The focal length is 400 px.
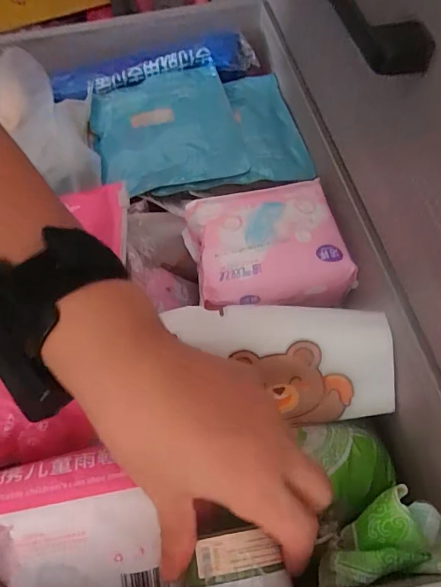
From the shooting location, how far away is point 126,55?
0.458 metres

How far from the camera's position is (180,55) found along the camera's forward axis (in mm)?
432

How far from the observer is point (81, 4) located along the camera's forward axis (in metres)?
0.808

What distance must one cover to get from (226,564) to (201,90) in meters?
0.398

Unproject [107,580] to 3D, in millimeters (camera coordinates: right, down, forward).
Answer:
(-60, 153, 202)

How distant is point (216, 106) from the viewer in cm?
38.9

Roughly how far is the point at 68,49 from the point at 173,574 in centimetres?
49.5

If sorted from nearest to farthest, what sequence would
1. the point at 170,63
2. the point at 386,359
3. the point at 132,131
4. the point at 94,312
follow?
the point at 94,312 < the point at 386,359 < the point at 132,131 < the point at 170,63

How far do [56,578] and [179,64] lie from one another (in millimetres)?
453

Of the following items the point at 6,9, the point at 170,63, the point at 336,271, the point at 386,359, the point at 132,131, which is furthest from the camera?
the point at 6,9

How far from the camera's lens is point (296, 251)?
0.279 m

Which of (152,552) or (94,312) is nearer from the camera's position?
(94,312)

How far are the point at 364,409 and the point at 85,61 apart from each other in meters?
0.450

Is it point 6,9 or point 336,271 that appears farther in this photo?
point 6,9

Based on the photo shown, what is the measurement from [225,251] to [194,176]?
99 mm

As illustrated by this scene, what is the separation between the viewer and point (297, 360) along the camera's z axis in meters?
0.255

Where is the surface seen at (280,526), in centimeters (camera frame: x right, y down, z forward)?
(2.7, 10.6, 17.3)

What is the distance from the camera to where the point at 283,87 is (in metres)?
0.419

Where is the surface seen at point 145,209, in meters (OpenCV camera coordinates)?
(-0.062, -0.068, 0.342)

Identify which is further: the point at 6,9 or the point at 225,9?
the point at 6,9

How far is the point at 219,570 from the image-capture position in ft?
0.618

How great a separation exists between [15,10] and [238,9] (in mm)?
593

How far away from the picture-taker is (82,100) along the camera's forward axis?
0.437 meters
